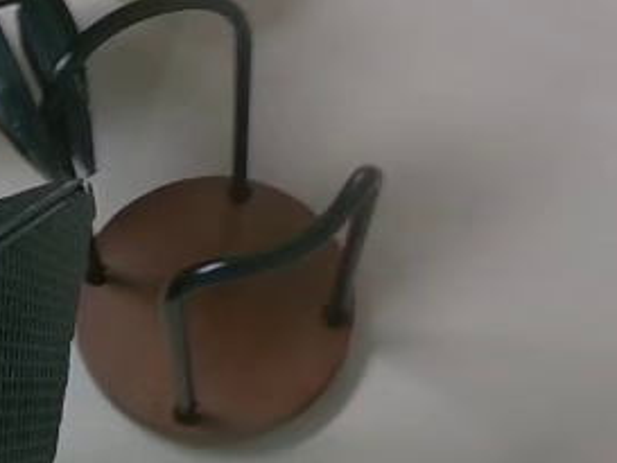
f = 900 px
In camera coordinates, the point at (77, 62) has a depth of 265 mm.
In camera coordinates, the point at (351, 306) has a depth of 335 mm.
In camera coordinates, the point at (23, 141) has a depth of 263 mm.
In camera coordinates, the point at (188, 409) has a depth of 315 mm.
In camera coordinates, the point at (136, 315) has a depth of 330 mm.
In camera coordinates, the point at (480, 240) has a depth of 355 mm.
